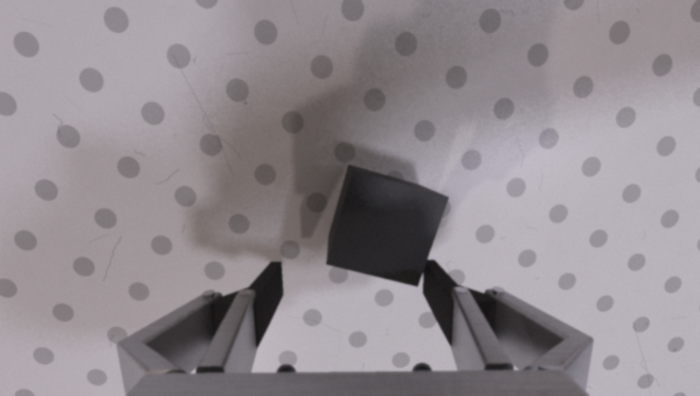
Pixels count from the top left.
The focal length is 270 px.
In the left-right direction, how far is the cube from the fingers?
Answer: 0.015 m right.
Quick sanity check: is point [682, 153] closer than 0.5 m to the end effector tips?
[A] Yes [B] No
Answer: A
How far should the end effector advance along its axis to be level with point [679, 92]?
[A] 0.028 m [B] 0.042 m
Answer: B
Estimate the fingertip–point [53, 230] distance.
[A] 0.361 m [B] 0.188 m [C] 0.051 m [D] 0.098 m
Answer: B
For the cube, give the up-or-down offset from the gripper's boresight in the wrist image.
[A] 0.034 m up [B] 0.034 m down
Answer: A
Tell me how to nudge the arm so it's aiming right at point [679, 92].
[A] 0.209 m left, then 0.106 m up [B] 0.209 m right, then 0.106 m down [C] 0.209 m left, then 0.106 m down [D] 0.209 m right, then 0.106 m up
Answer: D
